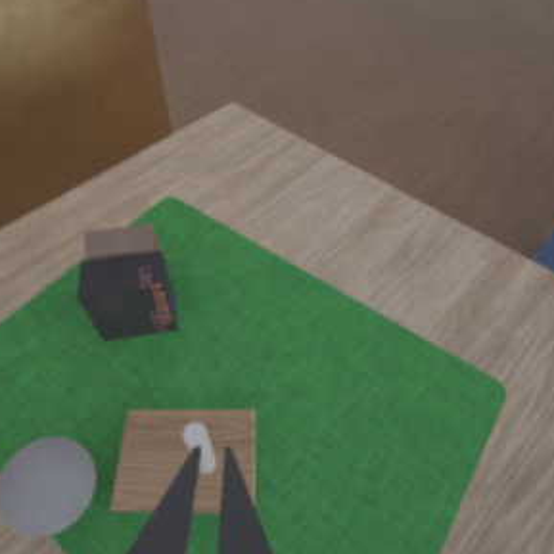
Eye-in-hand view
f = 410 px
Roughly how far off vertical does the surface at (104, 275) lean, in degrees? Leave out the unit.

90

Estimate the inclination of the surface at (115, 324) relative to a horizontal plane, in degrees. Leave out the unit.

90

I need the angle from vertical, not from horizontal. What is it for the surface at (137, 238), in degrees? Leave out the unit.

70

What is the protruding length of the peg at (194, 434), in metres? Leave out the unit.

0.067

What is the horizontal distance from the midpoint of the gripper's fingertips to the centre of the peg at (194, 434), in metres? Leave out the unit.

0.032

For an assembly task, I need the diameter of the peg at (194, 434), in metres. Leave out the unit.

0.013

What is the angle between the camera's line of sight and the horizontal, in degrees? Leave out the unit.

53

